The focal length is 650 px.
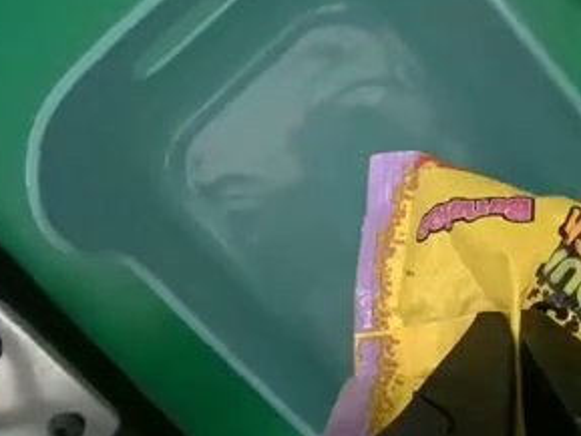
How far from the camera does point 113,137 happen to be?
19.3 cm

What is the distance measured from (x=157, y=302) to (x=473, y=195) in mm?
129

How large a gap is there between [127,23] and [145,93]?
21 mm

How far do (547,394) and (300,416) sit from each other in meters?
0.141

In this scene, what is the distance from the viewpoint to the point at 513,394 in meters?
0.077

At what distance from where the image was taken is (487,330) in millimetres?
90

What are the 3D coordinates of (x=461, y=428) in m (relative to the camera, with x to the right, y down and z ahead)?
(0.017, 0.021, 0.063)

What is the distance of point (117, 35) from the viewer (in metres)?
0.198

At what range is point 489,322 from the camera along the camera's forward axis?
3.68 inches

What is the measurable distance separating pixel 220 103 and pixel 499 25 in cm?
8.7

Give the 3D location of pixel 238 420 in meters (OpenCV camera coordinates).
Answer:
(-0.016, 0.065, 0.214)

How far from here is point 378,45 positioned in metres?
0.195

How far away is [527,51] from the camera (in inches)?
7.60

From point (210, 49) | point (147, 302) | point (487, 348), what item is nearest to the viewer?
point (487, 348)

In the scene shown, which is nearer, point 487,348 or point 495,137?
point 487,348

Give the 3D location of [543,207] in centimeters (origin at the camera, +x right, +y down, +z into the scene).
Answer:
(4.2, -0.2, 10.4)

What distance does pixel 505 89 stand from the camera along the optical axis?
0.640 ft

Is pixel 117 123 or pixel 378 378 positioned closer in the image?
pixel 378 378

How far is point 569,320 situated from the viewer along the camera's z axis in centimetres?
9.9

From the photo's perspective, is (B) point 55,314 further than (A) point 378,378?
Yes

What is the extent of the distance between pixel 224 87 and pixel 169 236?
4.6 cm

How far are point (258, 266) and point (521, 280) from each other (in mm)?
116

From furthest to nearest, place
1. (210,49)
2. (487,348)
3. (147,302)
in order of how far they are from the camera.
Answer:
(147,302) > (210,49) > (487,348)
